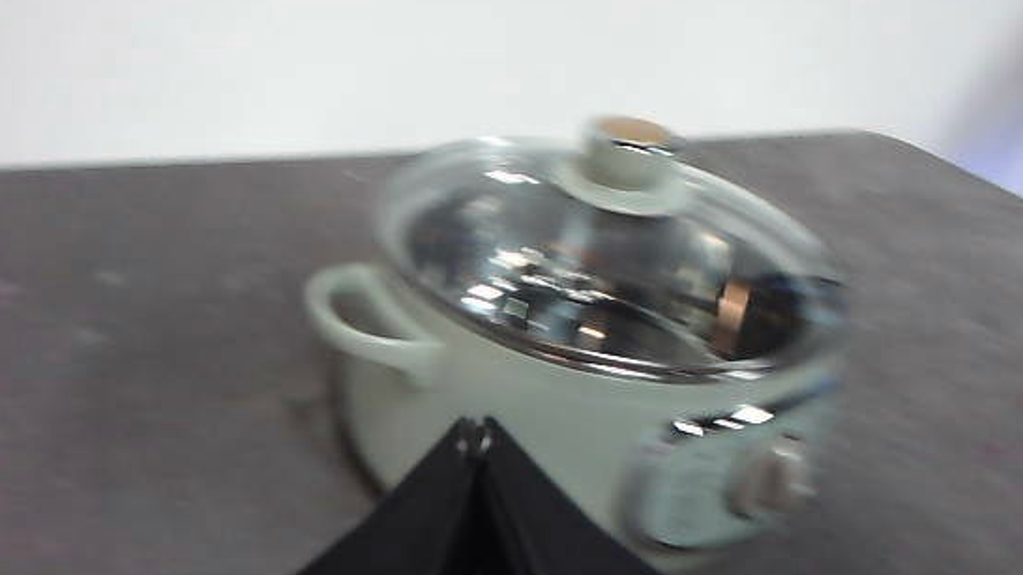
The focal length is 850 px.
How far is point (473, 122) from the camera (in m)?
0.846
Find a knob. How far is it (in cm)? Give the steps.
Pixel: (770, 484)
Edges: (732, 509), (807, 459)
Apparent size = √((807 - 732)² + (509 - 459)²) = 90 px
Physical size ≈ 3.8 cm
Depth = focal length · physical size / apparent size = 850 · 3.8 / 90 = 35.9 cm
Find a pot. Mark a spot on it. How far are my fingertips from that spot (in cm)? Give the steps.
Where the fingertips would meet: at (474, 446), depth ≈ 13.3 cm
Pot: at (662, 418), depth ≈ 33.2 cm
Forward = object depth - fingertip depth = 33.2 - 13.3 = 19.9 cm
Right of the fingertips ≈ 7.3 cm
Down from the fingertips ≈ 2.9 cm
Straight-line distance = √(forward² + right² + down²) = √(19.9² + 7.3² + 2.9²) = 21.4 cm
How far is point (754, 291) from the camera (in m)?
0.458
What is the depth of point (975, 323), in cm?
69.7
